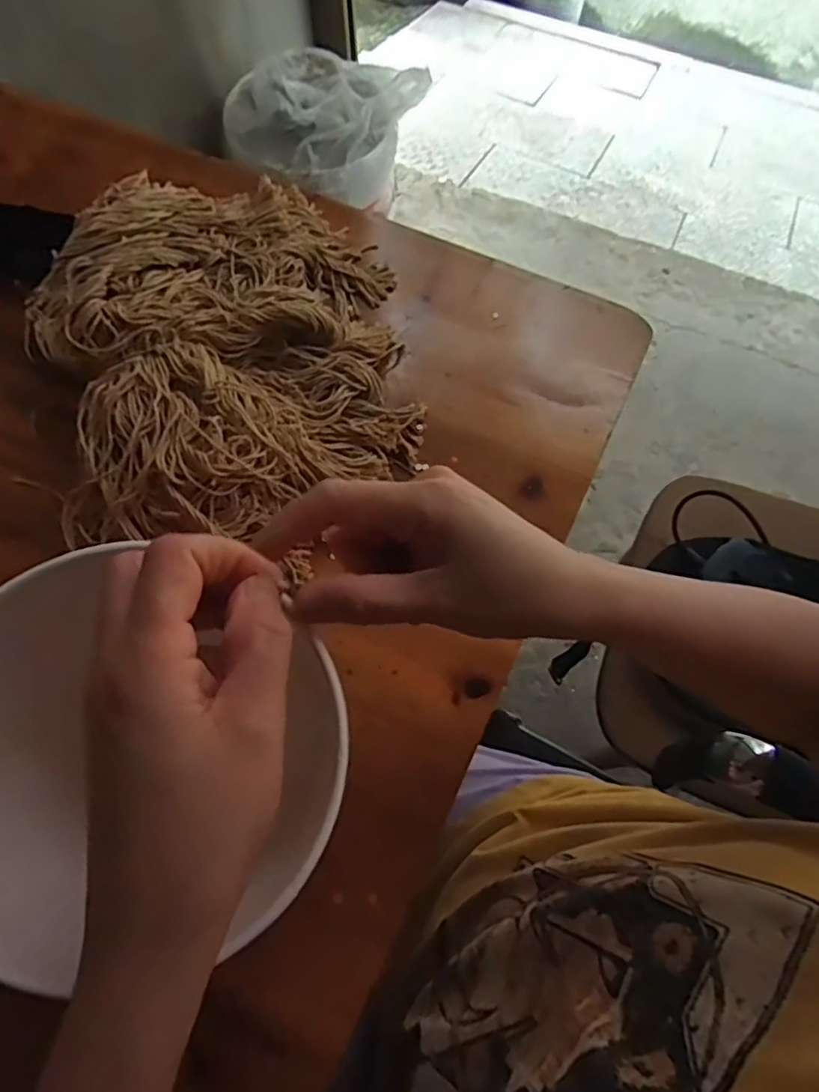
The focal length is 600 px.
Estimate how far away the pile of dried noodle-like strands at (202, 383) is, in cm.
42.1
